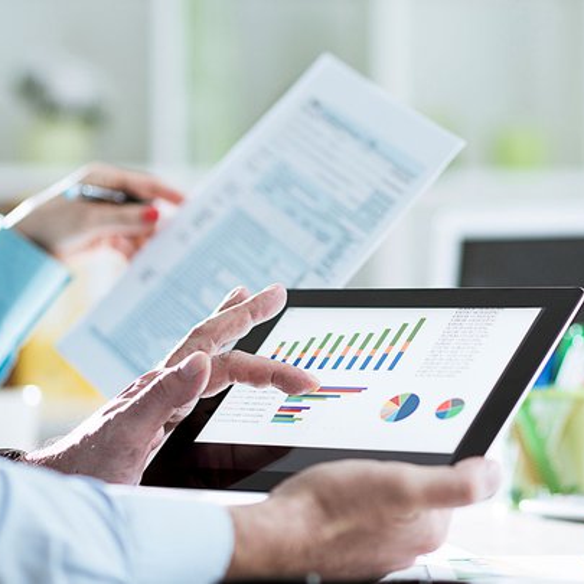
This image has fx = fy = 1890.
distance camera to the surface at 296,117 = 1412 millimeters.
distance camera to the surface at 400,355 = 1070 millimeters.
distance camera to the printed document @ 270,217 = 1375 millimeters.
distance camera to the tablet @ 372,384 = 1060 millimeters.
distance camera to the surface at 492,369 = 1018 millimeters.
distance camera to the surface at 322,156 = 1380 millimeters.
